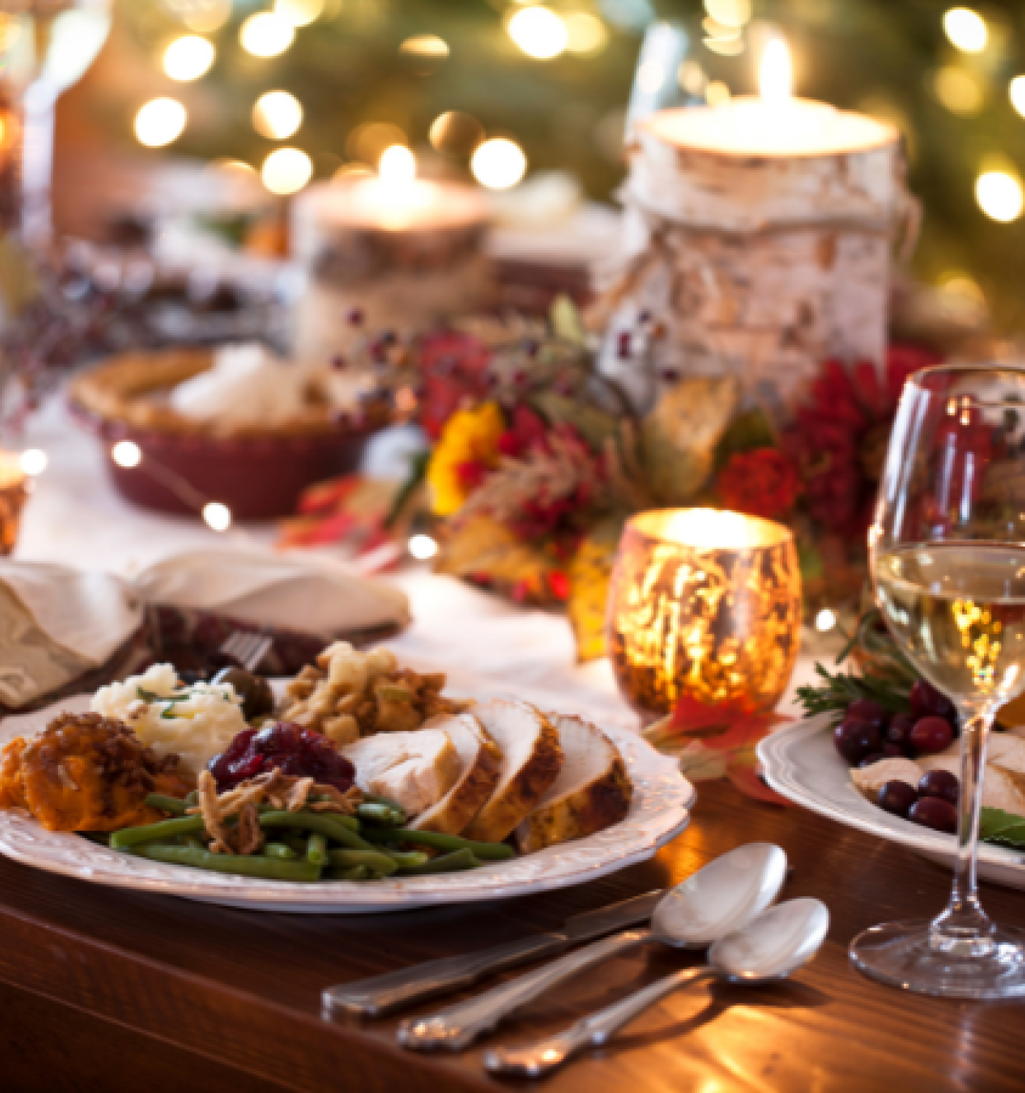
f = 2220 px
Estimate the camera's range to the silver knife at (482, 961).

It's about 0.82 m away.

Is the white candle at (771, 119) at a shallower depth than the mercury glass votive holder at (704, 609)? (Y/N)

N

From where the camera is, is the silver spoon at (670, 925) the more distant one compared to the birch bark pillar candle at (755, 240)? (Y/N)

N

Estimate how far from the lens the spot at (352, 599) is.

That's 1.13 m.

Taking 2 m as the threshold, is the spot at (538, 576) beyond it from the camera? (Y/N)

N

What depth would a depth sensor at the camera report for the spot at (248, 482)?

I'd estimate 1.39 m.

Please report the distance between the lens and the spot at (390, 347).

I'd estimate 1.35 m.

